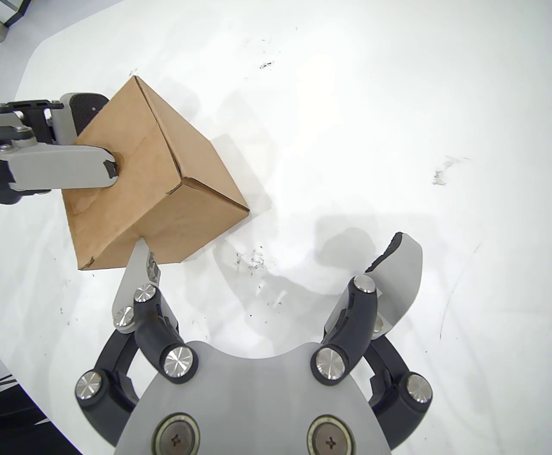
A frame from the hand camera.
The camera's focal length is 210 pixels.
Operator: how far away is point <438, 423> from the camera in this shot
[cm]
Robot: Depth: 10.7 centimeters.
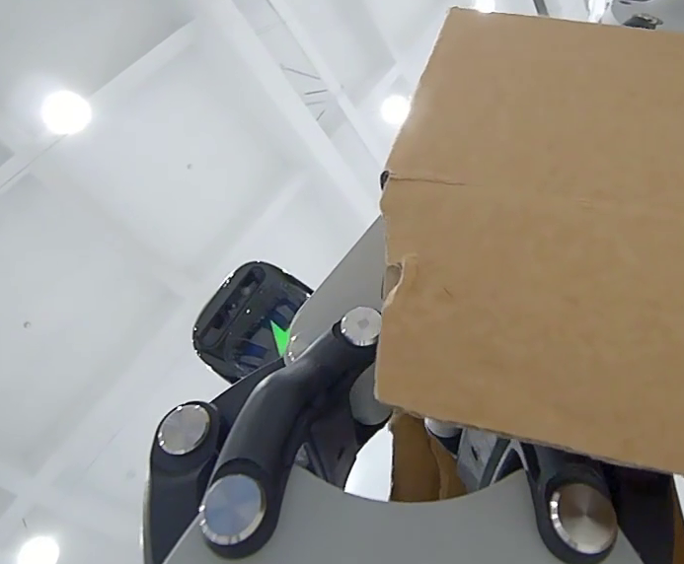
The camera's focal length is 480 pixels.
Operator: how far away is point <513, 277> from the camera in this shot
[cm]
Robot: Depth: 7.0 centimeters.
